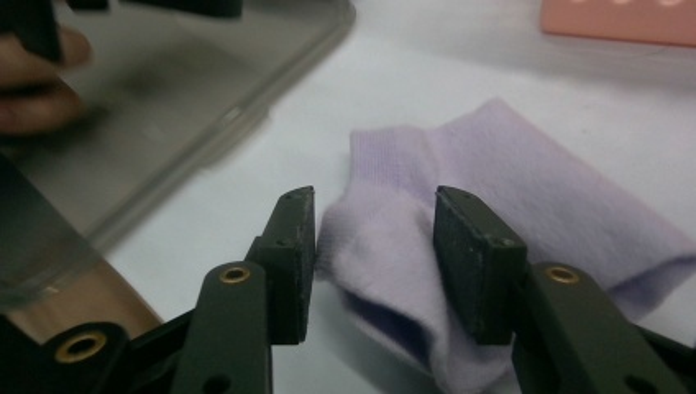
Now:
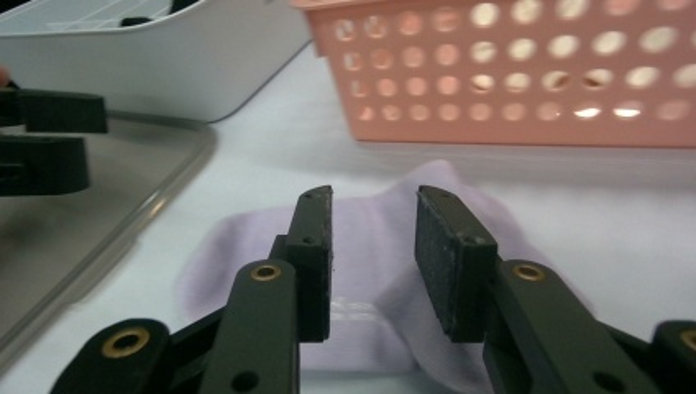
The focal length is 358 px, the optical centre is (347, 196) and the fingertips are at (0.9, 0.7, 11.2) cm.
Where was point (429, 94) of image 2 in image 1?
out of view
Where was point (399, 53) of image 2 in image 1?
out of view
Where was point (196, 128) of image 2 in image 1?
[334, 2]
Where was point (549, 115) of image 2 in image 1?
out of view
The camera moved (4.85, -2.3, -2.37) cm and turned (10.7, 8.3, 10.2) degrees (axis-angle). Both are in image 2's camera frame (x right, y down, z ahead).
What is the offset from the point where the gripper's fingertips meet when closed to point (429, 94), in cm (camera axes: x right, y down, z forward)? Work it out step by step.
In image 1: out of view, so can't triangulate
Depth by eye ≈ 17.5 cm
Right of the camera = (x − centre x) × depth ÷ focal length = (429 − 347) × 17.5 ÷ 358 = 4.0 cm
Down from the camera = (y − centre y) × depth ÷ focal length = (94 − 196) × 17.5 ÷ 358 = -5.0 cm
From the fingertips = (right, down, depth) − fingertips = (4.0, -5.0, 17.5) − (0.9, 0.7, 11.2) = (3.1, -5.7, 6.3) cm
Between the fingers? no
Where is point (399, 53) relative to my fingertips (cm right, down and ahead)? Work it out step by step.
In image 1: out of view, so can't triangulate
Depth by eye ≈ 16.2 cm
Right of the camera = (x − centre x) × depth ÷ focal length = (399 − 347) × 16.2 ÷ 358 = 2.4 cm
Down from the camera = (y − centre y) × depth ÷ focal length = (53 − 196) × 16.2 ÷ 358 = -6.5 cm
From the fingertips = (right, down, depth) − fingertips = (2.4, -6.5, 16.2) − (0.9, 0.7, 11.2) = (1.5, -7.2, 5.0) cm
Between the fingers? no
